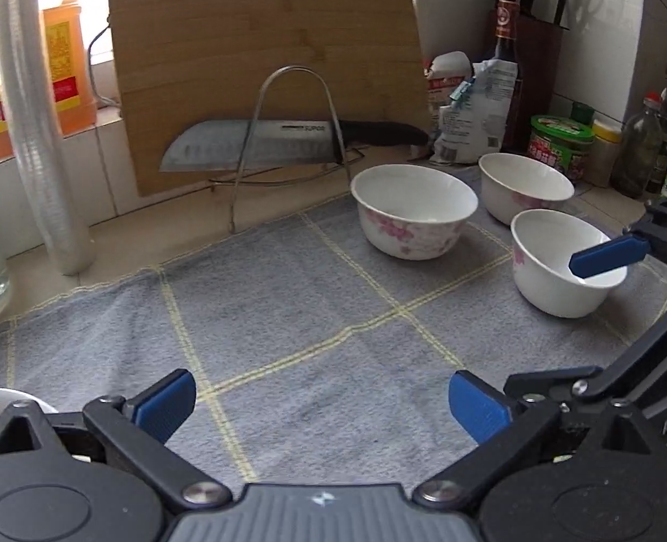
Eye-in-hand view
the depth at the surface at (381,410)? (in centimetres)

Close to 23.6 centimetres.

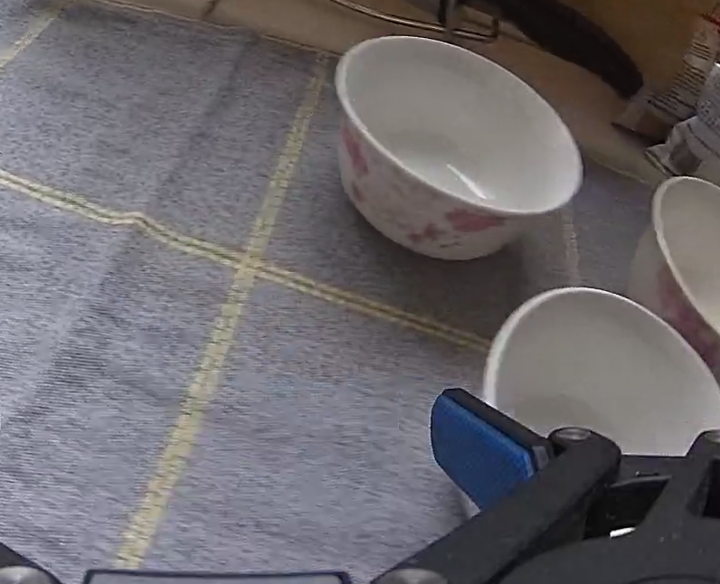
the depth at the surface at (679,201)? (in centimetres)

Close to 30.9 centimetres.

